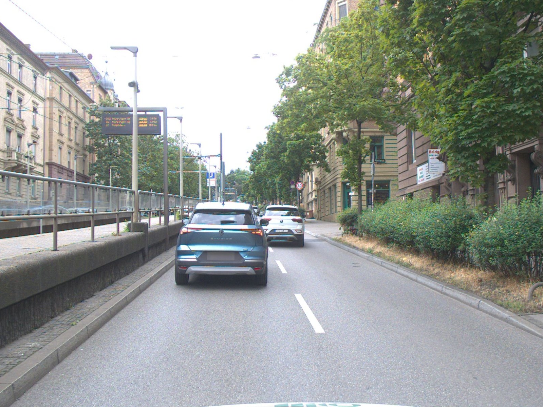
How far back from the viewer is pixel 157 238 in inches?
553

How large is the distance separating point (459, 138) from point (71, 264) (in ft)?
22.8

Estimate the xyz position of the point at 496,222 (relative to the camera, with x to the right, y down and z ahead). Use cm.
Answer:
(368, 30, 884)

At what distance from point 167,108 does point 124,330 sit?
35.1 feet

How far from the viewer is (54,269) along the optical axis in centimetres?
641

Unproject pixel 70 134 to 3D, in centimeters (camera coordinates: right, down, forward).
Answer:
(-2465, -802, 6790)

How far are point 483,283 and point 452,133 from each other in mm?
2681

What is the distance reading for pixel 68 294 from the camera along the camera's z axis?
7.09 meters

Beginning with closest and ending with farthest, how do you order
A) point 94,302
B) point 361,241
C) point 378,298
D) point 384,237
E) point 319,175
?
point 94,302, point 378,298, point 384,237, point 361,241, point 319,175

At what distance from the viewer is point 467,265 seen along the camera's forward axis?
1125 cm

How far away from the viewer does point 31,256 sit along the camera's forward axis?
656 centimetres

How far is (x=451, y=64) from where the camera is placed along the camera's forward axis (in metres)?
10.4

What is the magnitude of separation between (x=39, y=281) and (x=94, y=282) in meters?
2.43

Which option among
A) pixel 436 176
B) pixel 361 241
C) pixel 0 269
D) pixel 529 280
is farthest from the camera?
pixel 436 176

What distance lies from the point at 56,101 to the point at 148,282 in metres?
58.0

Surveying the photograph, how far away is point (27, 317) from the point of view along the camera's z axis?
5.76m

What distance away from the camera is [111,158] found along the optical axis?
6956 centimetres

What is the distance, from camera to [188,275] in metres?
9.50

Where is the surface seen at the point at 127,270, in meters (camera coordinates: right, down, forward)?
(-2.79, 1.23, 10.75)

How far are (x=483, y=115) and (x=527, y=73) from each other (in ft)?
3.63

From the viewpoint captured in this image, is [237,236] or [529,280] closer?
[529,280]

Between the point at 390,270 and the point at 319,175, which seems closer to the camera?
the point at 390,270

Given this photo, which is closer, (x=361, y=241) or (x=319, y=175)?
(x=361, y=241)
